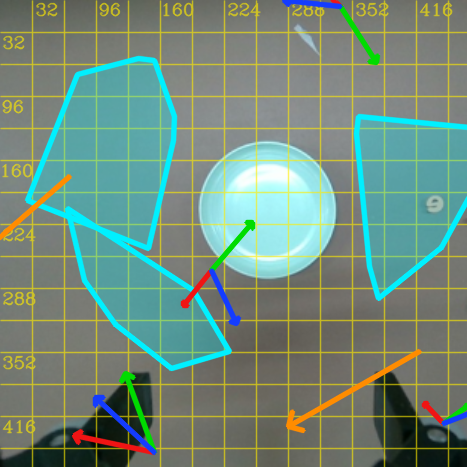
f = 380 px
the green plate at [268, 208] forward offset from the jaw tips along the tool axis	16 in
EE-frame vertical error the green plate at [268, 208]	up by 3 in
